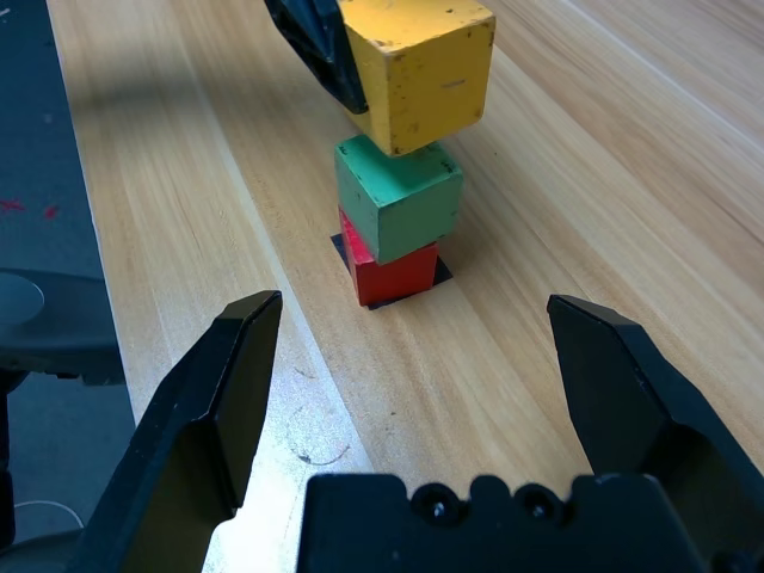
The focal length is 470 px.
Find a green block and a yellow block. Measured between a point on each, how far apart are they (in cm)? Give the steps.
Green block: at (399, 202), depth ≈ 18.0 cm
Yellow block: at (420, 50), depth ≈ 14.0 cm
Gap across the image ≈ 3.9 cm
Depth gap = 18.0 - 14.0 = 4.0 cm
Distance = sqrt(gap across the image^2 + depth gap^2) = sqrt(3.9^2 + 4.0^2) = 5.6 cm
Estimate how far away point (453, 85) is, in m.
0.153
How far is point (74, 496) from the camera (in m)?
0.918
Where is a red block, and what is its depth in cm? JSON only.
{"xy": [410, 275], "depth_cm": 23.2}
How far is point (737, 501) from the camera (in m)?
0.069
